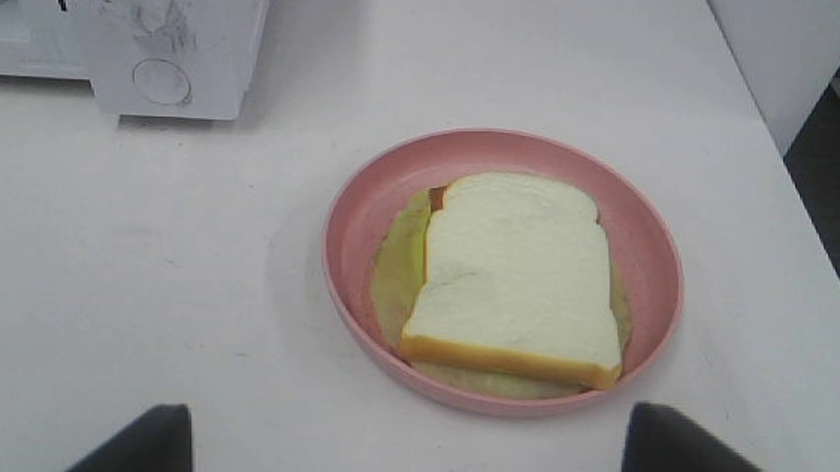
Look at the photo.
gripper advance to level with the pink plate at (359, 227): 0.34 metres.
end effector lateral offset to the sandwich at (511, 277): Right by 0.06 metres.
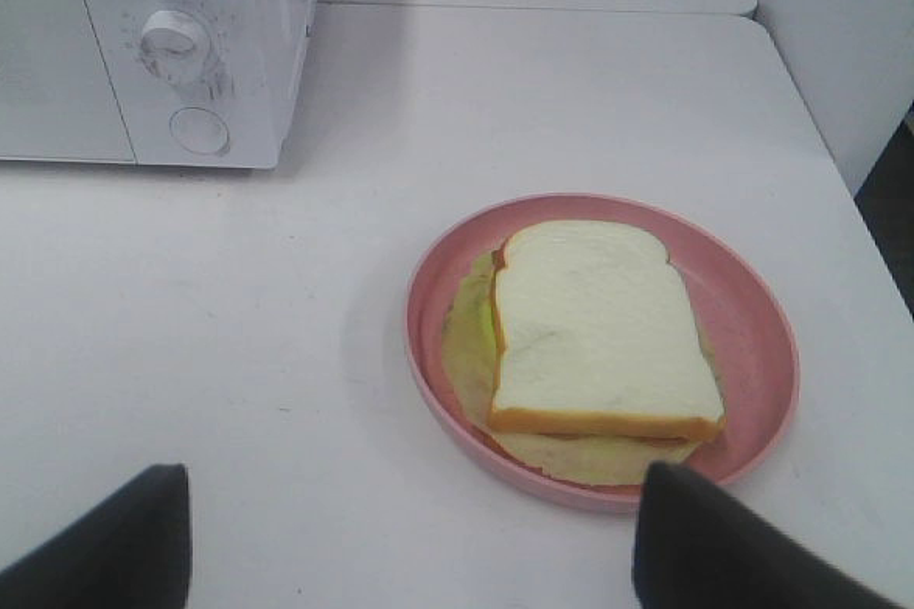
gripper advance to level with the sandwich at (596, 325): 0.27 metres.
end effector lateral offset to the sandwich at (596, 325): Right by 0.10 metres.
